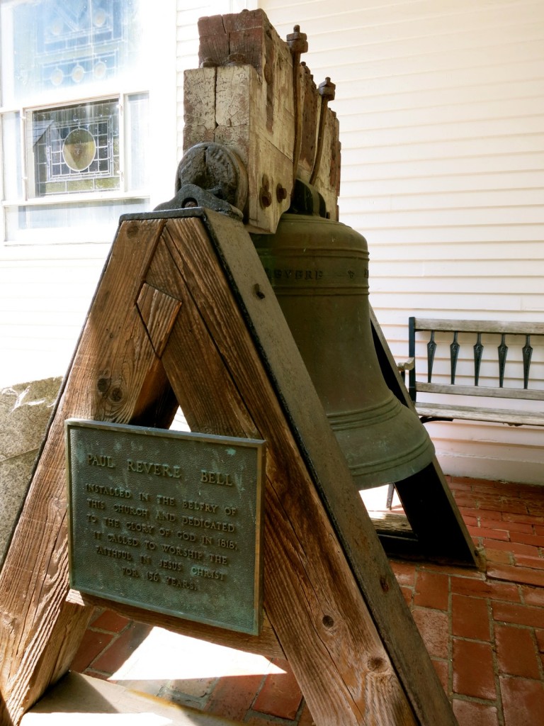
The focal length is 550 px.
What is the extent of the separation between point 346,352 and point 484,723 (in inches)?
41.4

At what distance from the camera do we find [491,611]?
1956mm

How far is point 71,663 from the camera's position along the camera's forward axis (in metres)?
1.56

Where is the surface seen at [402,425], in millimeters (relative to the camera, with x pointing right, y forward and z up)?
(356, 1499, -171)

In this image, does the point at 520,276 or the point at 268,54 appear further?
the point at 520,276

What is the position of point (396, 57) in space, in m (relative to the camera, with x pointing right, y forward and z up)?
(0.82, 3.61, 2.00)

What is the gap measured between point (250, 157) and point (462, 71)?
116 inches

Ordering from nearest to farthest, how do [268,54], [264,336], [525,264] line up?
[264,336] → [268,54] → [525,264]

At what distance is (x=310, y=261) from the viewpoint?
4.51ft

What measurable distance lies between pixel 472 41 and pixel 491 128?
546 mm

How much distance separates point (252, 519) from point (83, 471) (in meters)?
0.38

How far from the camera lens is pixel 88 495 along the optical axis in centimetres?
116

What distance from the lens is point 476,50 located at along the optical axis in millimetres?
3428

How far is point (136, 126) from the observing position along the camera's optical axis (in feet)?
14.7

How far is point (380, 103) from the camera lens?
3678 mm

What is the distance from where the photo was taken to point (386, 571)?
3.60 ft

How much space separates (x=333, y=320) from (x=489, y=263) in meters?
2.49

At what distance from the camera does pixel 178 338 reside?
108cm

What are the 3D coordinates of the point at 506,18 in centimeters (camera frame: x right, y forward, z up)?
(143, 334, 209)

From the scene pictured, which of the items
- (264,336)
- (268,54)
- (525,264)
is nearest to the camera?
(264,336)

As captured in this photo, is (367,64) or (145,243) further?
(367,64)

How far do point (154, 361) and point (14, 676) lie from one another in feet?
2.85
